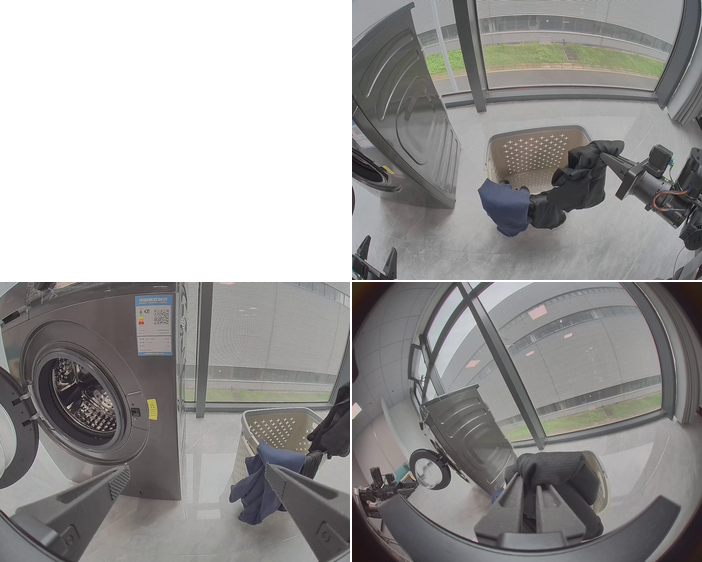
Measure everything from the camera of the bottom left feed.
Checking: how far is the surface at (103, 405) from the surface at (190, 408)?
(A) 184.9 centimeters (B) 67.7 centimeters (C) 305.4 centimeters (D) 111.9 centimeters
B
Can you tell how far the surface at (211, 433) is from the camera?
(A) 96.9 centimeters (B) 39.6 centimeters (C) 62.0 centimeters
A
Tell me the distance between the surface at (212, 384) and the surface at (211, 433).
(A) 27.1 centimeters (B) 39.9 centimeters (C) 18.3 centimeters
B
Give me the range from the camera to the surface at (316, 380).
(A) 45.1 centimeters (B) 97.5 centimeters (C) 66.3 centimeters
B
Which one's nearer, the surface at (193, 301) or the surface at (190, 408)?
(A) the surface at (190, 408) (B) the surface at (193, 301)
B
Tell me the distance from the viewpoint to the surface at (250, 284).
(A) 61.6 centimeters (B) 43.4 centimeters
A
